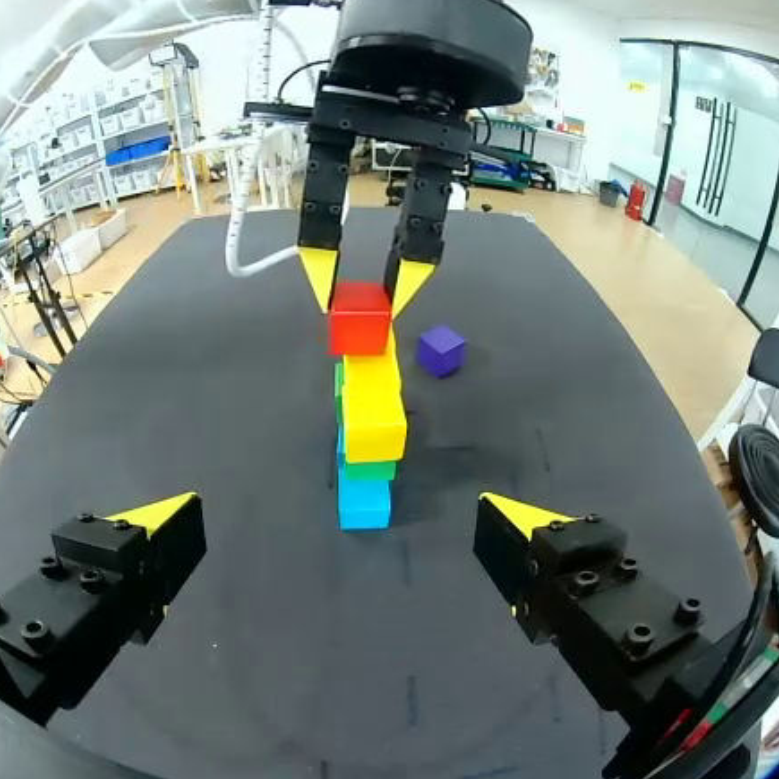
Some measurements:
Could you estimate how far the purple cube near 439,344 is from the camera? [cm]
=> Roughly 32.1 cm
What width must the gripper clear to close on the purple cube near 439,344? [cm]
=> Roughly 4.1 cm
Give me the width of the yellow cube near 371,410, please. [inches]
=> Roughly 1.2 in
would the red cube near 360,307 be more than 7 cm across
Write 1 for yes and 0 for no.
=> 0
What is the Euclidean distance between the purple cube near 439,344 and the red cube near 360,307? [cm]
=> Roughly 14.3 cm
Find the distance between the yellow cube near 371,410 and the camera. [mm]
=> Roughly 186 mm
